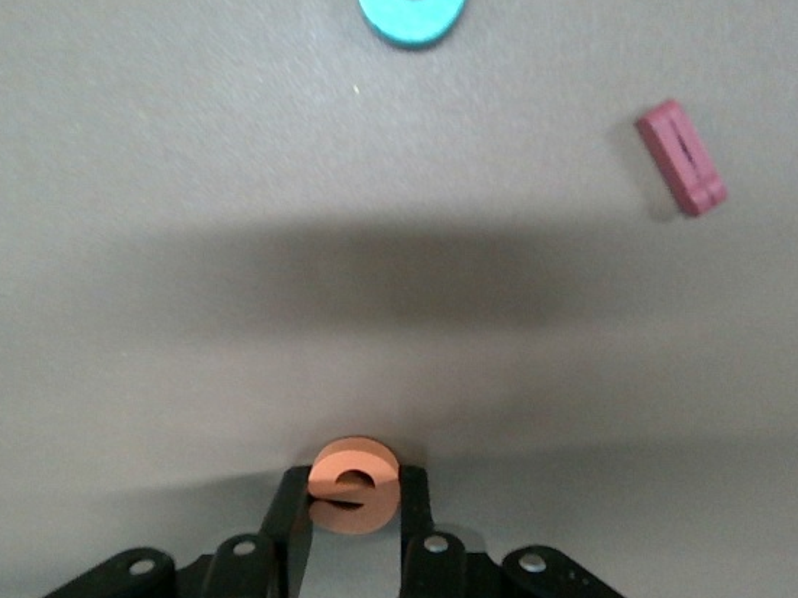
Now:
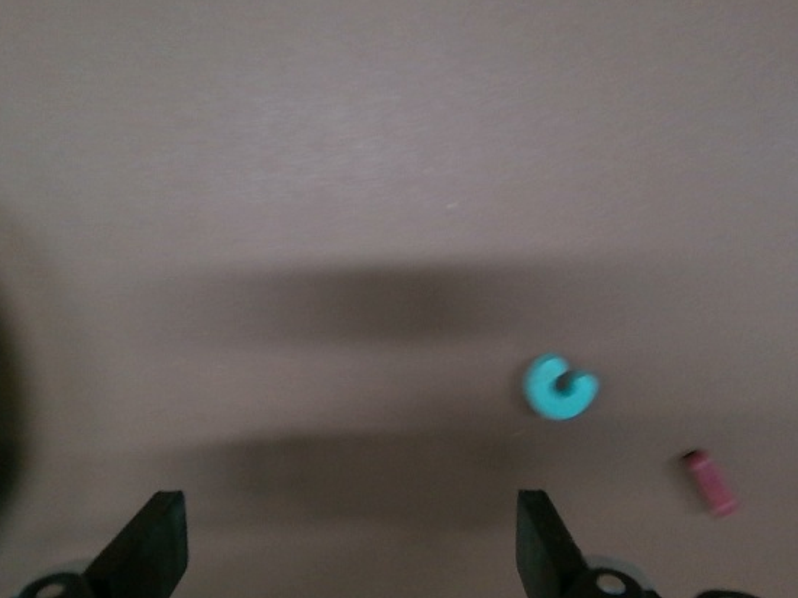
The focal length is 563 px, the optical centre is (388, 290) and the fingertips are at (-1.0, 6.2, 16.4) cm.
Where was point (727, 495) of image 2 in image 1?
[711, 173]
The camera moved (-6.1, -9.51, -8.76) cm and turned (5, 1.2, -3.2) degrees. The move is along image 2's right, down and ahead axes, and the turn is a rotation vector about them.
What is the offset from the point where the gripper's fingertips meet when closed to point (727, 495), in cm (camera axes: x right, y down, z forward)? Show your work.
In image 1: (711, 173)
Lens distortion: small
Corrected for the turn = (711, 173) rotated by (-5, -1.2, 3.2) degrees = (696, 242)
Parallax in y = 242 - 495 = -253 px
Pixels from centre = 242 - 290 = -48 px
Depth = (focal length * move down - pixels from centre * move ahead) / parallax = (563 * (-9.51) - (-48) * (-8.76)) / (-253) = (-5354.13 - 420.48) / (-253) = -5774.61 / (-253) = 22.8 cm
Right of the camera: about 13.9 cm
Down from the camera: about 8.4 cm
From the fingertips = (right, down, depth) - fingertips = (13.9, 8.4, 22.8) - (-1.0, 6.2, 16.4) = (14.9, 2.2, 6.4) cm
Is that point where the fingertips would close? no
